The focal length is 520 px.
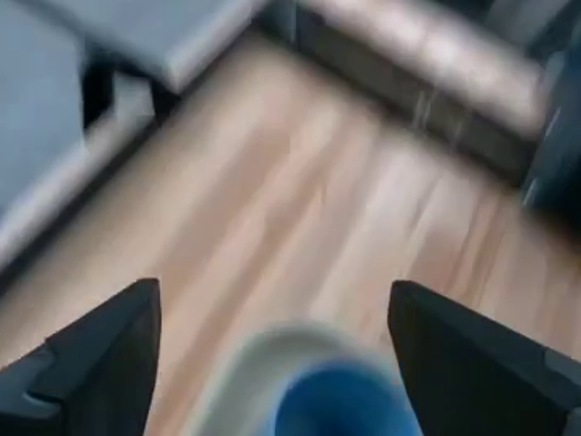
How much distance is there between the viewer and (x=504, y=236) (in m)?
0.487

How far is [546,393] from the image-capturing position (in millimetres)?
65

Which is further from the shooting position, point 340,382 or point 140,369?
point 340,382

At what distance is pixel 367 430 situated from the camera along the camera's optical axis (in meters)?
0.297

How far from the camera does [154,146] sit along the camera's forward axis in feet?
1.412

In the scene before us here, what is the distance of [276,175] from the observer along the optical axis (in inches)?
17.73

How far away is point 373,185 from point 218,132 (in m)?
0.147

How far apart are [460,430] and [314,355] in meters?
0.312

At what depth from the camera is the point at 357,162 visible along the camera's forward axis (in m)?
0.482

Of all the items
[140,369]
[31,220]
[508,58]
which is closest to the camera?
[140,369]

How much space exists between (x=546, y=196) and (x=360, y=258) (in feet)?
0.679

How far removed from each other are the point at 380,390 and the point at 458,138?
0.331m

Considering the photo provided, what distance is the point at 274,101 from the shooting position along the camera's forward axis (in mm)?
491

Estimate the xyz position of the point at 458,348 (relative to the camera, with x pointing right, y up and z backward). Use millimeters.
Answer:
(26, -20, -82)

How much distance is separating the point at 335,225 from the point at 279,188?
0.186 feet

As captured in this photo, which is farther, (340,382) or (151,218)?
(151,218)

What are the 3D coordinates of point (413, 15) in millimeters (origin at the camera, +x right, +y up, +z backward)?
(136, 226, -591)

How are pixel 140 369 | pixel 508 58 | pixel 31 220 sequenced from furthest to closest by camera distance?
1. pixel 508 58
2. pixel 31 220
3. pixel 140 369

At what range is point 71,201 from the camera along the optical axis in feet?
1.255

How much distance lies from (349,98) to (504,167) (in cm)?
16.6

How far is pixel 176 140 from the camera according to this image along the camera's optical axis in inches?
17.32

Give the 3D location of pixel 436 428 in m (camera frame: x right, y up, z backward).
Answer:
(0.024, -0.036, -0.090)

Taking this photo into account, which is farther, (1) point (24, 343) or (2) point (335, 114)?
(2) point (335, 114)
